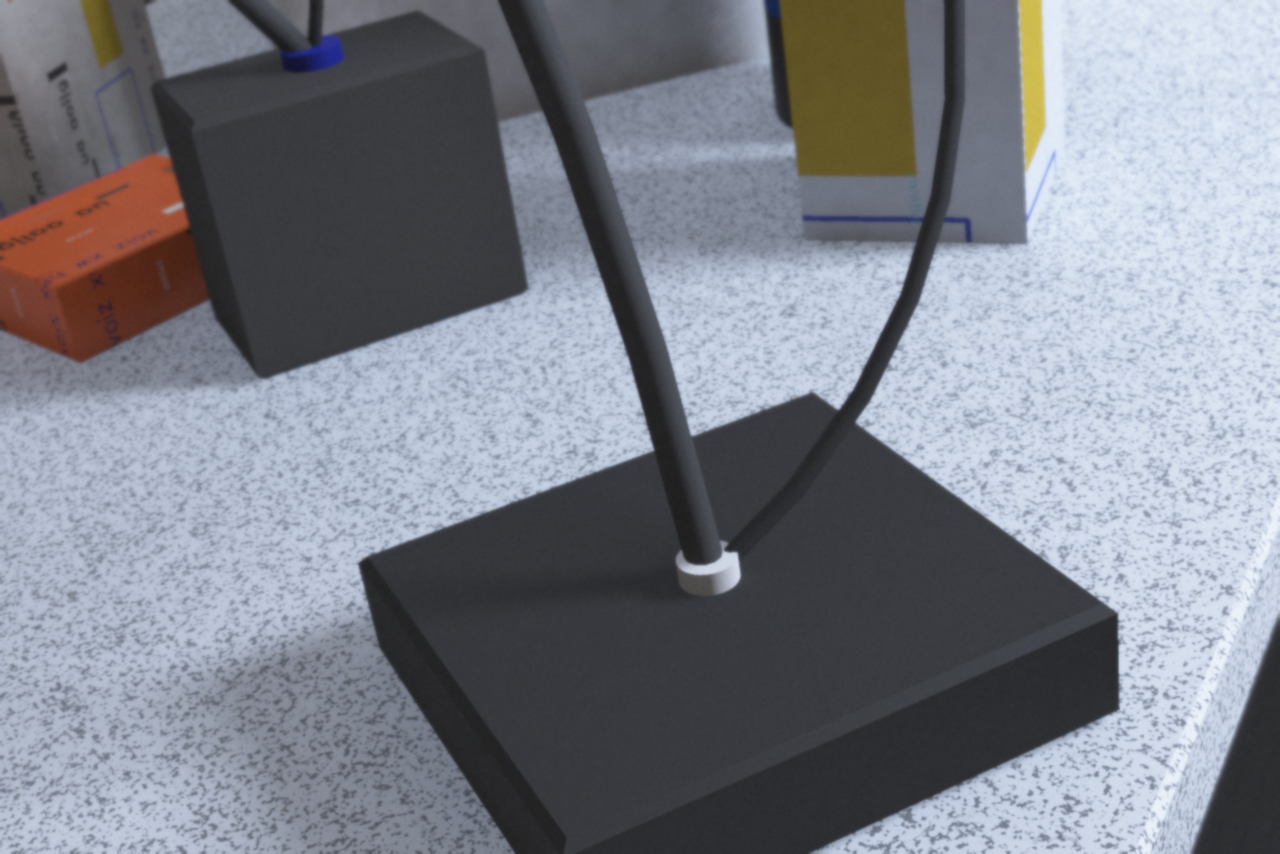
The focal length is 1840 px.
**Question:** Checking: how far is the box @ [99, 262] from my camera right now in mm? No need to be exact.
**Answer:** I'd estimate 558mm.

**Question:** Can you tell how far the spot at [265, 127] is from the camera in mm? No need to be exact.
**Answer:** The depth is 501mm.

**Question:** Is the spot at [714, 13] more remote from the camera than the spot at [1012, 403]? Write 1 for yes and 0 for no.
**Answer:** 1

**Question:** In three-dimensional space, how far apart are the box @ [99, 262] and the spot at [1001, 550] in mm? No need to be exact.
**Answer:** I get 316mm.

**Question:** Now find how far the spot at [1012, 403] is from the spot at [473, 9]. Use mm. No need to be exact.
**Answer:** I'd say 303mm.

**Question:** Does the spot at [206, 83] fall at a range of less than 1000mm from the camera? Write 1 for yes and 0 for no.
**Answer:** 1

